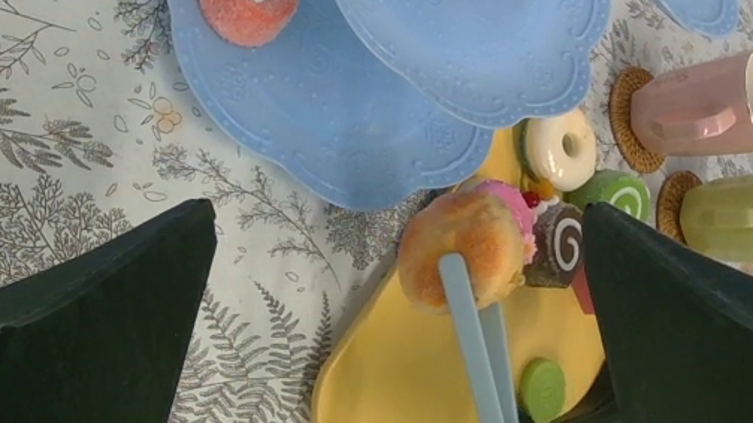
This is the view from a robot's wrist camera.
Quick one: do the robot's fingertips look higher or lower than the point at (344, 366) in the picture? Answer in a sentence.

The robot's fingertips are higher in the picture.

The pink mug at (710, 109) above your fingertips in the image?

Yep.

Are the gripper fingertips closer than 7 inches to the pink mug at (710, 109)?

nope

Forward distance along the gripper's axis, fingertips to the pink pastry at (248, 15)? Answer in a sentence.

The pink pastry at (248, 15) lies ahead of the gripper tips, along the gripper axis, by 6.8 inches.

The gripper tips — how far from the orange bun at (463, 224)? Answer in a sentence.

Distance from the claw tips to the orange bun at (463, 224) is estimated at 6.1 inches.

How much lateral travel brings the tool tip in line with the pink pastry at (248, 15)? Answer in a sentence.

Centering the tool tip on the pink pastry at (248, 15) calls for a sideways translation of 3.1 inches left.

